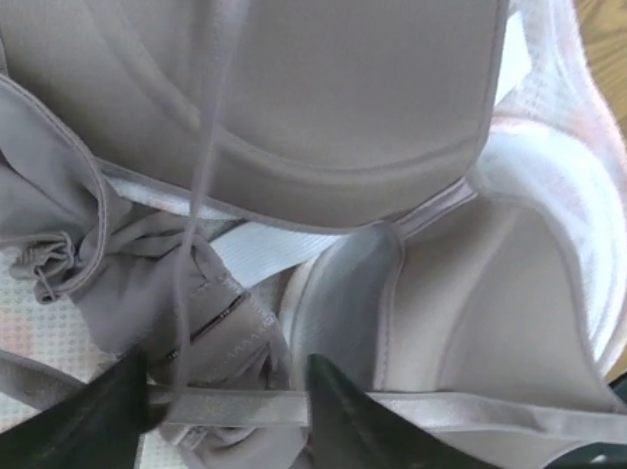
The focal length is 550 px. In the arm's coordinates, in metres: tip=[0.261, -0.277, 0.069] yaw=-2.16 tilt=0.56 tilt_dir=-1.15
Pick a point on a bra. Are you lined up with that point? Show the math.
Bra: pixel (260, 81)
Spot straight below the gripper: (220, 356)
Gap right in the image ≈ 0.014 m
Gap up in the image ≈ 0.072 m
Image right, in the arm's axes = (cos(yaw), sin(yaw)) = (cos(-2.16), sin(-2.16)) = (-0.556, -0.831)
Image up, in the arm's axes = (-sin(yaw), cos(yaw)) = (0.831, -0.556)
Move = gap right × image right + gap up × image up = 0.014 × (-0.556, -0.831) + 0.072 × (0.831, -0.556) = (0.052, -0.052) m
Goal = tip + move = (0.261, -0.277) + (0.052, -0.052) = (0.313, -0.329) m
Distance to move = √(0.052² + (-0.052)²) = 0.074 m
Lined up (within 0.02 m)? 0.074 ≥ 0.02, so no
